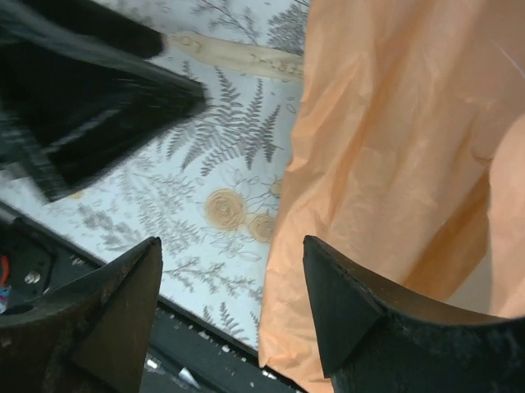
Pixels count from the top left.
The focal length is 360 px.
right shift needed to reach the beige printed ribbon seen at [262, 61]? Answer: Yes.
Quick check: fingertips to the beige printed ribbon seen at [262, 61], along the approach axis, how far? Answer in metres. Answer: Estimated 0.199 m.
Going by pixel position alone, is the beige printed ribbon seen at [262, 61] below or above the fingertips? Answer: In the picture, the beige printed ribbon seen at [262, 61] is above the fingertips.
